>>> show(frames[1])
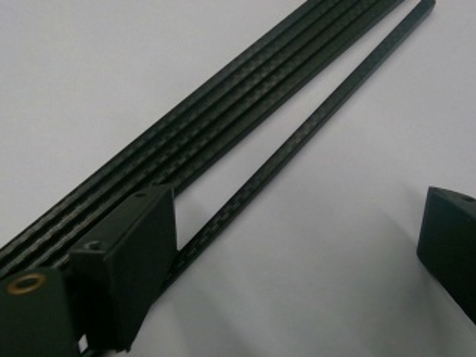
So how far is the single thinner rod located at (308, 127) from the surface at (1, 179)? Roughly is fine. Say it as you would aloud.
one hundred fifteen millimetres
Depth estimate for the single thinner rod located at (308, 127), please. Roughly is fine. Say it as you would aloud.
one hundred twenty-two millimetres
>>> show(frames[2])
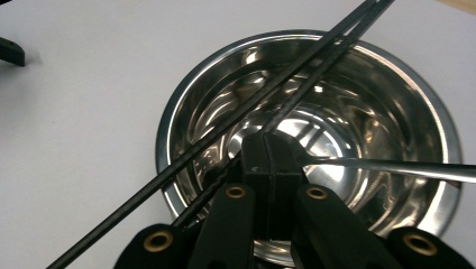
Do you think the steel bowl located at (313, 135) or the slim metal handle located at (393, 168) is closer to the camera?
the slim metal handle
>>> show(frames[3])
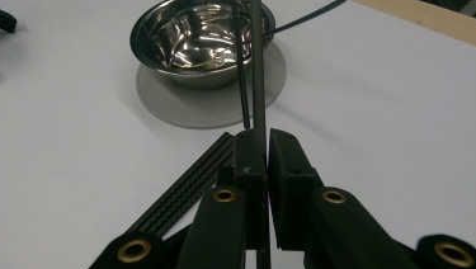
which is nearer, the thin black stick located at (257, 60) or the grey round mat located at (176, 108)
the thin black stick
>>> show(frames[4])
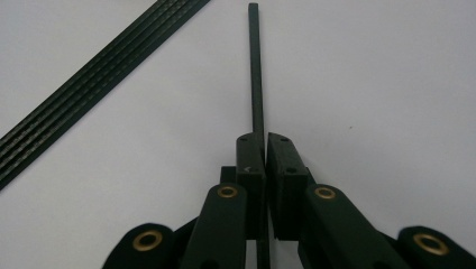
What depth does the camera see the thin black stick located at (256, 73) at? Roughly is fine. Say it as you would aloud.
one hundred thirty-seven millimetres
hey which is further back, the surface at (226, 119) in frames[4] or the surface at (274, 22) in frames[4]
the surface at (274, 22) in frames[4]
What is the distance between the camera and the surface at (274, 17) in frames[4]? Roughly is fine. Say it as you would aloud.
one hundred fifty-four millimetres
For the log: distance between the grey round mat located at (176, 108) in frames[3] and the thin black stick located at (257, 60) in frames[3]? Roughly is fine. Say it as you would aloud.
one hundred fifty-seven millimetres
